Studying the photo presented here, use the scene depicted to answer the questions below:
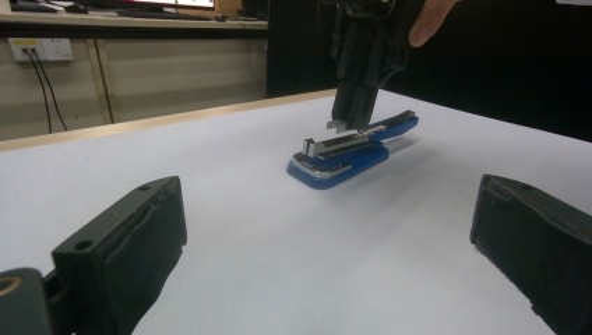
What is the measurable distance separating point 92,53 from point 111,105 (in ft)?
0.711

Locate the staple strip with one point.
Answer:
(337, 126)

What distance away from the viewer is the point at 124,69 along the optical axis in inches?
51.06

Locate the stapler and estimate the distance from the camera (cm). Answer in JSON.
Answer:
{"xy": [353, 150], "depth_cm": 34.1}

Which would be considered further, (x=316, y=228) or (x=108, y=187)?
(x=108, y=187)

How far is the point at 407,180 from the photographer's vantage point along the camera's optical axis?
13.08 inches

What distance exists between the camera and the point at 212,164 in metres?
0.329

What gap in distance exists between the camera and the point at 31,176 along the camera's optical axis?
279 mm

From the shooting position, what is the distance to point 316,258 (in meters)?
0.219

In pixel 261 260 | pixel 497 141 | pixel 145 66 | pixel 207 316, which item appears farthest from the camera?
pixel 145 66

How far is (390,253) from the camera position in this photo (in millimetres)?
230

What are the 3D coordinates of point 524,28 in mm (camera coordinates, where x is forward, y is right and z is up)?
(744, 564, 345)

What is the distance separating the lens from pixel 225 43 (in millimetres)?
1534

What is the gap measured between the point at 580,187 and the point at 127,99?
4.963ft

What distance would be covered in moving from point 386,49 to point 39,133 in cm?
144.0

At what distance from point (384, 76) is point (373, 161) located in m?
0.100

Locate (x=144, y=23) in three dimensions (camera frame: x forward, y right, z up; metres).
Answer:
(1.238, -0.625, 0.596)

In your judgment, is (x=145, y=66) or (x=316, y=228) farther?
(x=145, y=66)

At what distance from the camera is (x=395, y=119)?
406 mm
